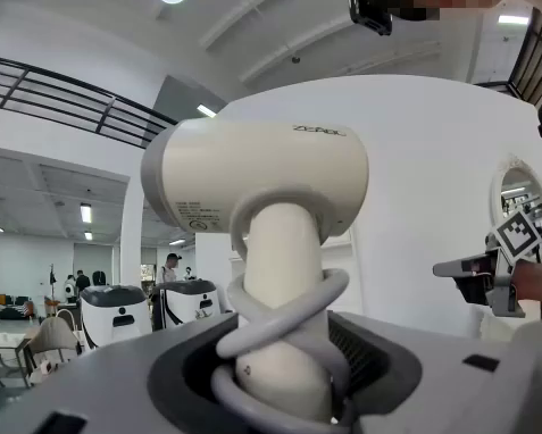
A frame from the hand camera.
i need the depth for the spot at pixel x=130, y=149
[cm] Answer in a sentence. The spot at pixel x=130, y=149 is at a depth of 179.3 centimetres.
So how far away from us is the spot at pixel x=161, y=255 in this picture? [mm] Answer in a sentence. In camera coordinates, the spot at pixel x=161, y=255 has a depth of 5982 millimetres.
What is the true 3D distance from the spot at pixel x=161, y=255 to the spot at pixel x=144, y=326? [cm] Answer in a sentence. The estimated distance from the spot at pixel x=144, y=326 to the spot at pixel x=161, y=255 is 595.7 centimetres.
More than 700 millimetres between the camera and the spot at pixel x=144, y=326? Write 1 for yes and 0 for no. 1
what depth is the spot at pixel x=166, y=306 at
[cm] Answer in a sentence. From the viewpoint of this photo, the spot at pixel x=166, y=306 is 140.1 centimetres away.
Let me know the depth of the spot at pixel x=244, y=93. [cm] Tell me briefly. The depth of the spot at pixel x=244, y=93 is 417.6 centimetres.
